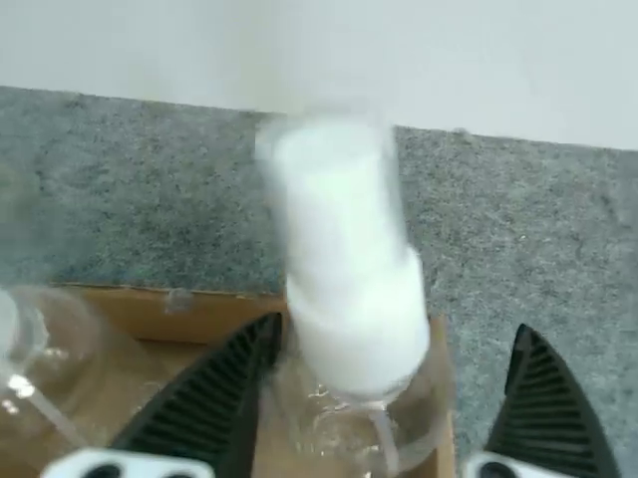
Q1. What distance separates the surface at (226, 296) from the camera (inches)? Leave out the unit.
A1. 6.4

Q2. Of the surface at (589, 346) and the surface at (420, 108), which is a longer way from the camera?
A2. surface at (420, 108)

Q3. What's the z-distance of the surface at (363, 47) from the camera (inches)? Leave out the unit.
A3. 8.7

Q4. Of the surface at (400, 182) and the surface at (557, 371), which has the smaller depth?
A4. surface at (557, 371)

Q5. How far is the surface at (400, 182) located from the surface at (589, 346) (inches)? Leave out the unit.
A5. 4.5

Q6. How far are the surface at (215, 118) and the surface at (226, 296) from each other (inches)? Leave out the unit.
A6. 5.6

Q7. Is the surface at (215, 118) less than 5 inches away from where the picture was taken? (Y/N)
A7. N.

